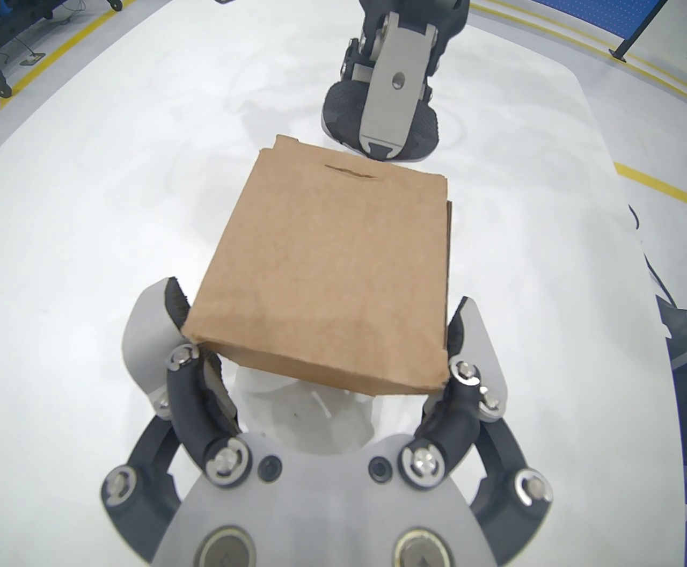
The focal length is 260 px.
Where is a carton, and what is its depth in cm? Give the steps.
Position in the image: (328, 268)
Endpoints: (220, 240), (446, 296)
Span in pixels = √((446 − 220)² + (296 − 240)²) = 233 px
Actual span ≈ 8.4 cm
Distance = focal length × actual span ÷ span in pixels = 260 × 8.4 ÷ 233 = 9.4 cm
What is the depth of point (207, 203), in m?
0.184
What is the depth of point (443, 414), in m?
0.073
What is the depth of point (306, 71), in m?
0.260
